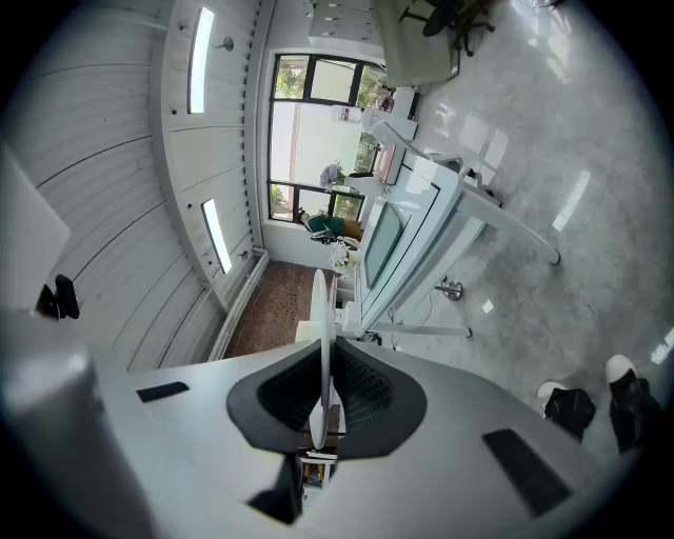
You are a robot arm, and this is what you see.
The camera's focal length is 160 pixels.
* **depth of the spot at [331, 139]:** 255.8 centimetres.
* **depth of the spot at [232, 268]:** 310.1 centimetres.
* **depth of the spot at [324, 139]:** 256.7 centimetres.
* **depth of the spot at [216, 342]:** 219.9 centimetres.
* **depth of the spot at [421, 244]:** 37.4 centimetres.
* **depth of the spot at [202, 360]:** 223.6 centimetres.
